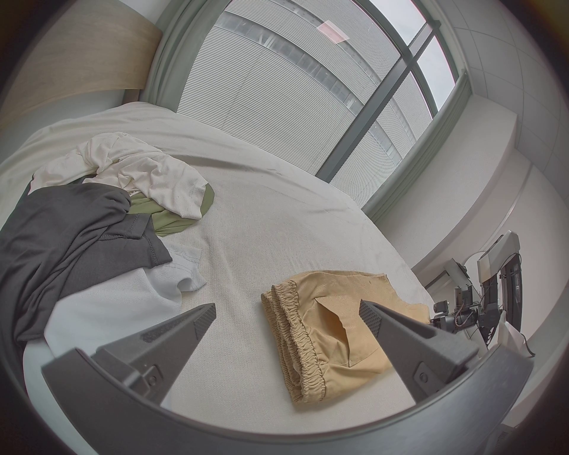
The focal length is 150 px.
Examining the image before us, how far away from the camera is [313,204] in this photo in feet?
2.089

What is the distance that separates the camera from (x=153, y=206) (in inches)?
7.65

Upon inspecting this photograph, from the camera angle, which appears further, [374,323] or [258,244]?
[258,244]

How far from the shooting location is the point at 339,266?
394 mm

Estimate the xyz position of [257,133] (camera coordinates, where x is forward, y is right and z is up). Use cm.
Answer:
(105.0, -20.9, 72.3)

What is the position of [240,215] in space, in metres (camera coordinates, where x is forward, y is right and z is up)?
(0.329, -0.097, 0.028)

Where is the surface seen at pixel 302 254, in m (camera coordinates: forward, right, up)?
(0.348, 0.041, -0.060)

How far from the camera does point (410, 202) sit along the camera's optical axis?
5.222 ft

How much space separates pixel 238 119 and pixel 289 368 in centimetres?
128.7

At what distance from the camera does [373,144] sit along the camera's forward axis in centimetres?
125.8

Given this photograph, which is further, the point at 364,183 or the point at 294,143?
the point at 364,183

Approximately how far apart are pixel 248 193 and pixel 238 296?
29.0 cm

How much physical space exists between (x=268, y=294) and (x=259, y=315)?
3.7 cm

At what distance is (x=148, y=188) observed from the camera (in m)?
0.200

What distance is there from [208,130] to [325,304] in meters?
0.942

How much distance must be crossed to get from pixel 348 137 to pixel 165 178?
147.4cm

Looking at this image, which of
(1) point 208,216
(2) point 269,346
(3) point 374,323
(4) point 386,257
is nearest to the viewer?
(3) point 374,323

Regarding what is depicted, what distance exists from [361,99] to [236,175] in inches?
56.65

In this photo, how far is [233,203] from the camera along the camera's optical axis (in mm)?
346

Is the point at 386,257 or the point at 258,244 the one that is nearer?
the point at 258,244

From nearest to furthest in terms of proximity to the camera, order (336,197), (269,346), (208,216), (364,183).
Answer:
(269,346) → (208,216) → (336,197) → (364,183)

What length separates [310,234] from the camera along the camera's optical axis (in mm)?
433

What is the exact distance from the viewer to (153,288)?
0.402 feet
